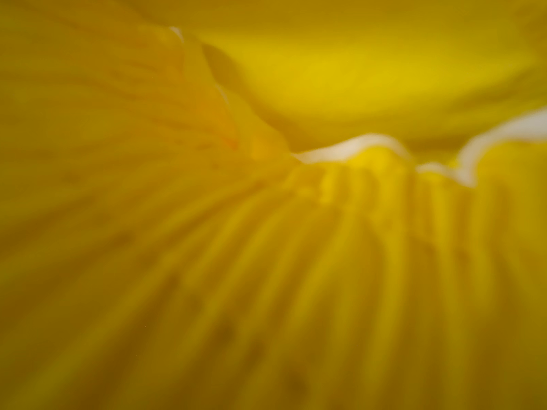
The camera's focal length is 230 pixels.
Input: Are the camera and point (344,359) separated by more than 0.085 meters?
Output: No
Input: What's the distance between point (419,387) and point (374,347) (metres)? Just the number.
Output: 0.012
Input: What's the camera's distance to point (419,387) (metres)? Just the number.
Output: 0.055
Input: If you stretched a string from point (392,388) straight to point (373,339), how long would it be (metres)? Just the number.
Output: 0.011
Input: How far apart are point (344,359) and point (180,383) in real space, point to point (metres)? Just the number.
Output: 0.039
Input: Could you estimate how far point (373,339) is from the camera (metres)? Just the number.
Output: 0.057
